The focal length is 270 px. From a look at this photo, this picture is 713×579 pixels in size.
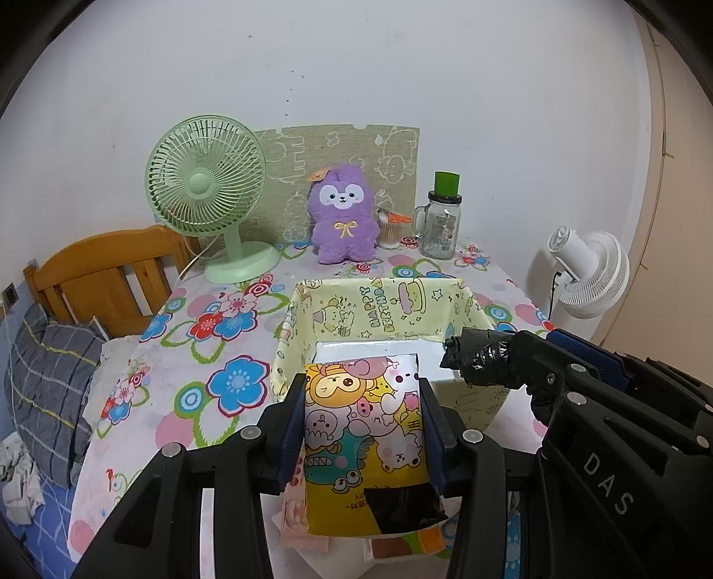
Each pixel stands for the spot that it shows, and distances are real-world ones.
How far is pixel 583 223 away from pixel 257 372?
42.81 inches

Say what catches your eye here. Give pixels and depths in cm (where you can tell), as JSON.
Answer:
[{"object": "purple plush toy", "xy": [341, 214], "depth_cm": 52.1}, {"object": "flowered tablecloth", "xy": [214, 330], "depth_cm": 38.5}, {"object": "green desk fan", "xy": [207, 196], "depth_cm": 35.9}, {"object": "cartoon-printed yellow tissue pack", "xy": [366, 441], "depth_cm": 9.0}, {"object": "glass jar", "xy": [439, 227]}]

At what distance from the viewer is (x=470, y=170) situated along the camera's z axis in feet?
1.960

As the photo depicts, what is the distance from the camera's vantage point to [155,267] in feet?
1.963

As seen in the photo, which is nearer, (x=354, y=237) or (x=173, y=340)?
(x=173, y=340)

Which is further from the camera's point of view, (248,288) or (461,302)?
(248,288)

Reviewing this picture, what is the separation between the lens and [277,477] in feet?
0.208

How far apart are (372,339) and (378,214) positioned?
1.197 ft

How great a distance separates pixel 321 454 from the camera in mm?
86

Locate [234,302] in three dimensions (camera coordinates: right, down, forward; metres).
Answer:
(-0.218, -0.015, 0.444)

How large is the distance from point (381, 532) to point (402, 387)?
58 millimetres

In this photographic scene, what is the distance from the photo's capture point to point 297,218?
629 mm

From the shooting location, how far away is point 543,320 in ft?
1.321

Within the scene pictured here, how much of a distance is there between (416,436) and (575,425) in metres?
0.057

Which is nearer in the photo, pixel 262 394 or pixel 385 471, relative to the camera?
pixel 385 471

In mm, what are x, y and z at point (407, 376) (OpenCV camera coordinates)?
(20, 27, 110)

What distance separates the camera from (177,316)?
41.3 cm

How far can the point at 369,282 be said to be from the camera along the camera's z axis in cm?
30.6
